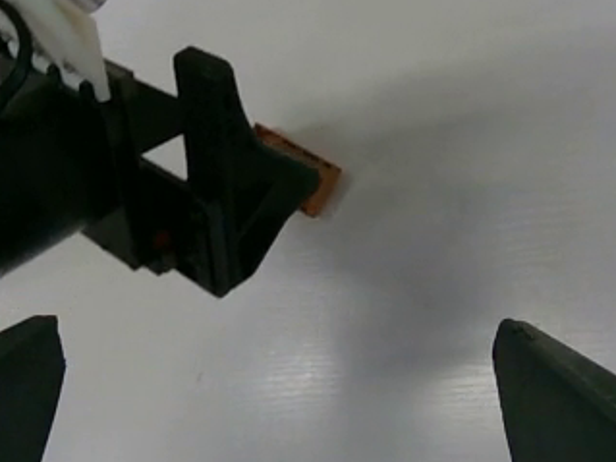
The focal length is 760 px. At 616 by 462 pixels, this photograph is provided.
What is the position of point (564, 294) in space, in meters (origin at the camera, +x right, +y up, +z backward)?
(0.116, -0.029, -0.343)

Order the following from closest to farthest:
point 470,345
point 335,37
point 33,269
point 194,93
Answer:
point 194,93 → point 470,345 → point 335,37 → point 33,269

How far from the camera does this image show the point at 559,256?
1.140ft

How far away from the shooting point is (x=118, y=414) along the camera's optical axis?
0.463m

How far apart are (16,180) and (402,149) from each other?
0.207 m

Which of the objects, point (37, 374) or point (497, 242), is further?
point (497, 242)

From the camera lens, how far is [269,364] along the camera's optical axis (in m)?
0.415

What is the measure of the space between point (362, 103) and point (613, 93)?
13.1cm

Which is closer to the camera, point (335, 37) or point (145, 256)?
point (145, 256)

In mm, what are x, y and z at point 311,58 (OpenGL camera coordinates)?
(2, 100, -442)

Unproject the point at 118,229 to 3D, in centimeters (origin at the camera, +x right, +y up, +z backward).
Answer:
(-7.5, 0.1, -30.1)

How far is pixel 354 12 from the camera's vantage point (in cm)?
43.4

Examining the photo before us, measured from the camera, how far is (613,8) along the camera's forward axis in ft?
1.174

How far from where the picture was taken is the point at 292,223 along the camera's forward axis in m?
0.426

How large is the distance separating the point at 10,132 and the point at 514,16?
0.826 feet

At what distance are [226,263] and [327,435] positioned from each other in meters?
0.134

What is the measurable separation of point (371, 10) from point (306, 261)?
0.146m

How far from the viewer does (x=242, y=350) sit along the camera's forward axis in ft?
1.398

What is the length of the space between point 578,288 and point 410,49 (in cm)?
15.7

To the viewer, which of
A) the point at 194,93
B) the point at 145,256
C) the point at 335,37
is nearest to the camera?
the point at 194,93

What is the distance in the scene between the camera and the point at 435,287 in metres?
0.376

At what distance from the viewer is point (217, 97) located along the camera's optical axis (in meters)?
0.261
